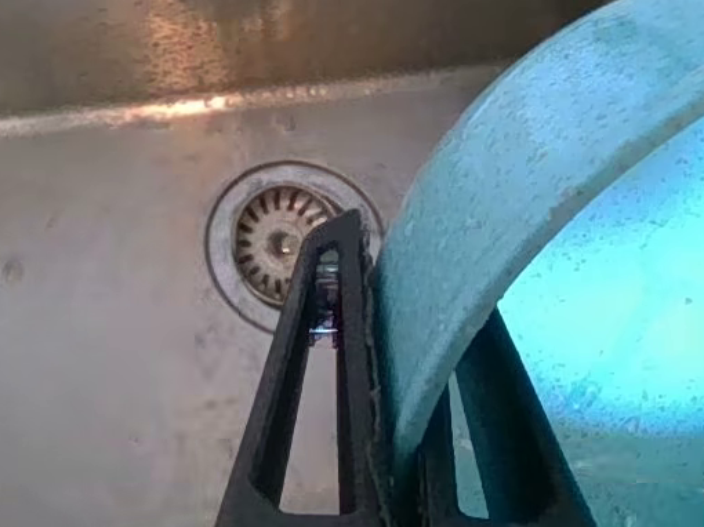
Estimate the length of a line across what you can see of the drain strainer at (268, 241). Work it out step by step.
Physical size ~ 10.9 cm
Endpoints: (217, 286), (342, 178)
Size in pixels = sqrt((342 - 217)**2 + (286 - 178)**2) = 165 px
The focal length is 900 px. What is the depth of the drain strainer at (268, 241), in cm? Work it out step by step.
Depth = focal length * physical size / size in pixels = 900 * 10.9 / 165 = 59.5 cm
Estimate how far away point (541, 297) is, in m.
0.162
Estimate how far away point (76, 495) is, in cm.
49.9
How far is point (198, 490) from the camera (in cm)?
51.1
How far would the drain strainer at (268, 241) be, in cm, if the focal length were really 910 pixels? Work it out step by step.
Depth = focal length * physical size / size in pixels = 910 * 10.9 / 165 = 60.1 cm
